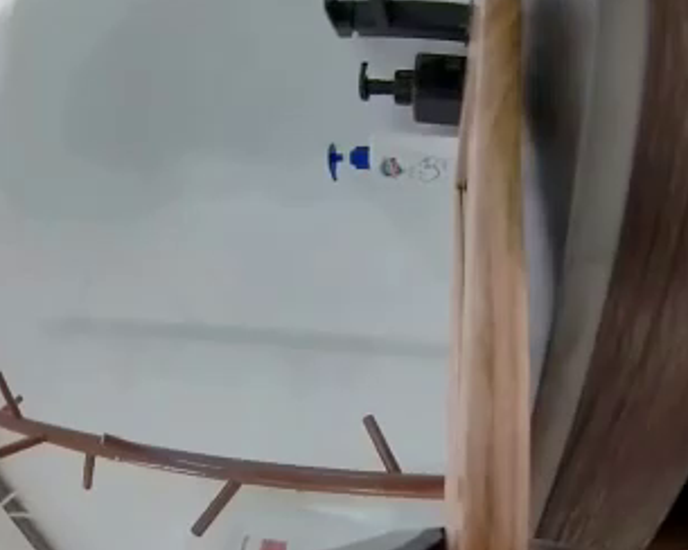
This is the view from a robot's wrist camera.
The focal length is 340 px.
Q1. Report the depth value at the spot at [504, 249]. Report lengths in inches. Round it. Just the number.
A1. 3

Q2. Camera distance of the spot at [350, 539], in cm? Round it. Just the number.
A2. 59

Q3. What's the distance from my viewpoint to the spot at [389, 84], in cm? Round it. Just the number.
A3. 44

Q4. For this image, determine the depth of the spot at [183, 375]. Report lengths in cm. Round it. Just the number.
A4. 71

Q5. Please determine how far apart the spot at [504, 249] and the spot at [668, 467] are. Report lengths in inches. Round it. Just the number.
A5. 3

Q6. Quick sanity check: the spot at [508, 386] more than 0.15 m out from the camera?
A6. No

